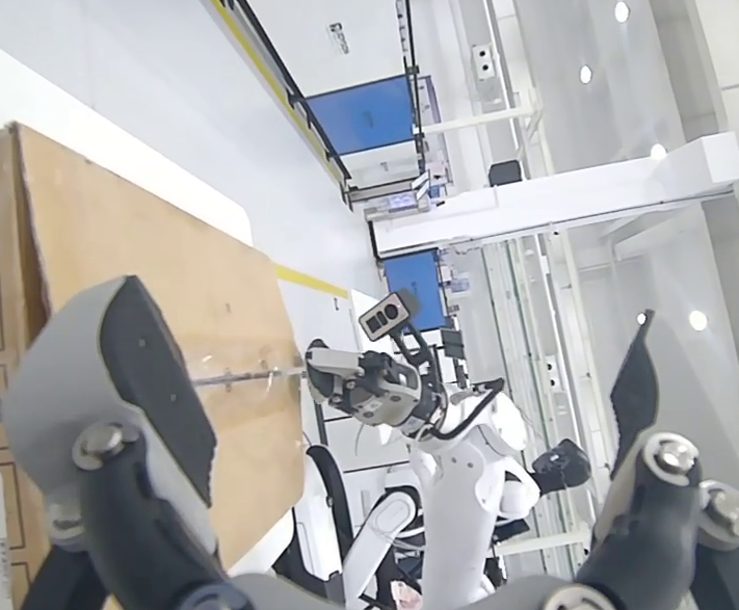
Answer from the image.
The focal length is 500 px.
Which of point 452,20 or point 169,418 is the shorter distance from the camera?
point 169,418
Find which of point 270,152 and point 500,129 lies farther from the camera.
point 500,129
I'm checking: point 131,72 further than 100 cm from the camera? Yes or no?
Yes
Check whether the distance from the camera to point 295,98 exceeds 920 cm. Yes or no?
No
How far off is point 131,72 from point 270,152 (cm)? A rough figure will do. Digits only.
163
